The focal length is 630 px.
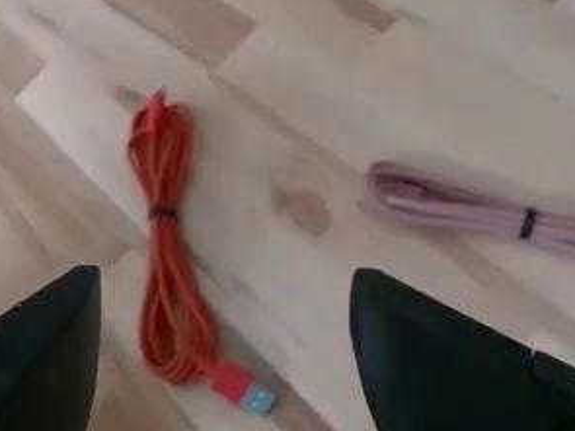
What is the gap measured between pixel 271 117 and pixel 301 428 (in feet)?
0.52

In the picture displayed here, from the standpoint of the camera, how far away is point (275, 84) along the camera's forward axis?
348mm

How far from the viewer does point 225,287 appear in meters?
0.31

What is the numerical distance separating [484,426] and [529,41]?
288mm

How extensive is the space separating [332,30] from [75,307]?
297 millimetres

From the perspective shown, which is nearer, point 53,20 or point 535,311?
point 535,311

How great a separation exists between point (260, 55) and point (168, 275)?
0.14 metres

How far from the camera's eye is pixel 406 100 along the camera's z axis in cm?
32.7

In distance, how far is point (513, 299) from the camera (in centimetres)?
28.1

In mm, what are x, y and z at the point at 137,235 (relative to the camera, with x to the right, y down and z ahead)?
(-81, 11, 333)

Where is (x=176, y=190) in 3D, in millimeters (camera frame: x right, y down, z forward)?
(-59, -13, 329)

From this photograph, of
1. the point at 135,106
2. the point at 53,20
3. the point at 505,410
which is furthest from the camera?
the point at 53,20

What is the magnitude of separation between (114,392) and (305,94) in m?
0.18

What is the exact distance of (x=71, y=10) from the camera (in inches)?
16.14

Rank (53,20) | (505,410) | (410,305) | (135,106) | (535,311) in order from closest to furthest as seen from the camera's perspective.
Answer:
(505,410) < (410,305) < (535,311) < (135,106) < (53,20)

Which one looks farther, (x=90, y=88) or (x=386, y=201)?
(x=90, y=88)

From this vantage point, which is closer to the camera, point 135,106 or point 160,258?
point 160,258

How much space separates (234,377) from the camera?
28.2 centimetres

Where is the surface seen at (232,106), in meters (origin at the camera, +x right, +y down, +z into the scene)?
(-0.031, -0.061, 0.350)

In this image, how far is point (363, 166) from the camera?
319 millimetres

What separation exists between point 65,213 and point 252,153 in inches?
4.48

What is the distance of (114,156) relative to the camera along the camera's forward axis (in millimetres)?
356

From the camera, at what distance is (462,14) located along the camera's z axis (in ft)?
1.11
